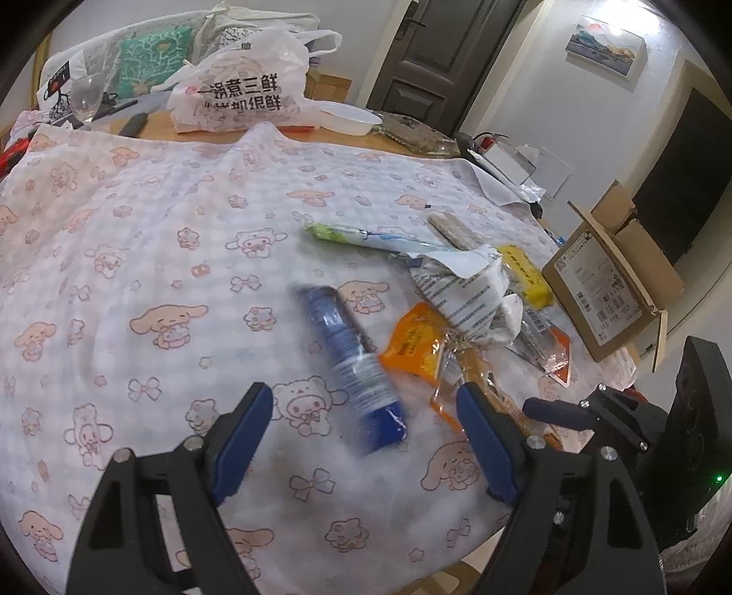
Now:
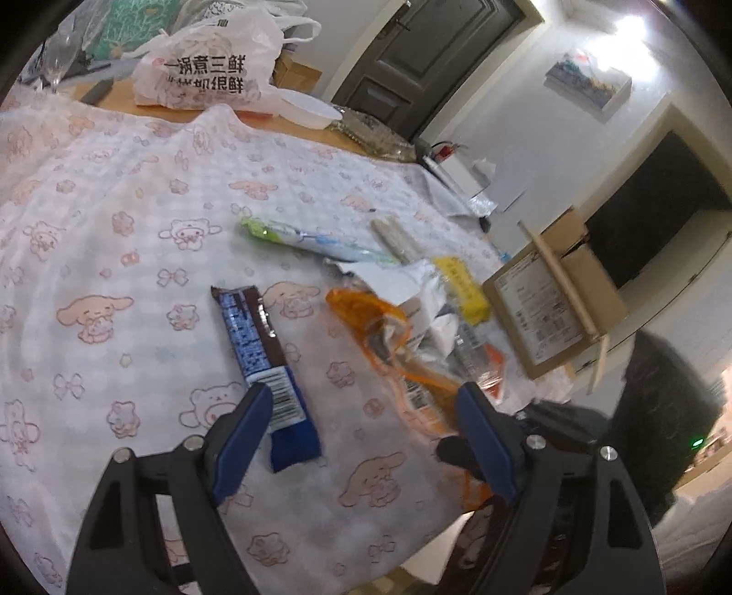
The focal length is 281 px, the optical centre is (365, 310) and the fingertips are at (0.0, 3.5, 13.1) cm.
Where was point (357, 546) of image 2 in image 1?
[436, 530]
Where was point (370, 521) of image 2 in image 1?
[450, 505]
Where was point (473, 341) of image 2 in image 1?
[539, 325]
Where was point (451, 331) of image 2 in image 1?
[518, 311]
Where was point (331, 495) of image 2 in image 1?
[413, 480]
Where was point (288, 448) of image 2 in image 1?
[373, 433]
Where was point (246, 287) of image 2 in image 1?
[321, 286]
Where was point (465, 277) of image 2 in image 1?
[524, 263]
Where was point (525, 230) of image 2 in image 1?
[576, 209]
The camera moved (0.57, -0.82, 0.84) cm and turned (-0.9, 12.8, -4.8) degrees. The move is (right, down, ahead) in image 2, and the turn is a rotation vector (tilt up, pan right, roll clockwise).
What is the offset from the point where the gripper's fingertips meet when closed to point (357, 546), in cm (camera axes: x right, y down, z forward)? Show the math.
In image 1: (436, 530)
Lens distortion: too large to triangulate
Estimated depth ≈ 11.2 cm
Right of the camera ≈ -0.4 cm
Down from the camera ≈ 12.8 cm
From the fingertips = (right, down, depth) - fingertips = (-0.4, 12.8, 11.2) - (0.0, 3.5, 13.1) = (-0.4, 9.3, -1.9) cm
If I closed now, would that point be between the fingertips? no
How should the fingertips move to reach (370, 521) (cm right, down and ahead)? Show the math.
In image 1: (450, 505)
Lens distortion: too large to triangulate
Estimated depth ≈ 12.6 cm
Right of the camera ≈ 0.3 cm
Down from the camera ≈ 12.0 cm
From the fingertips = (right, down, depth) - fingertips = (0.3, 12.0, 12.6) - (0.0, 3.5, 13.1) = (0.3, 8.5, -0.5) cm
If I closed now, would that point be between the fingertips? no
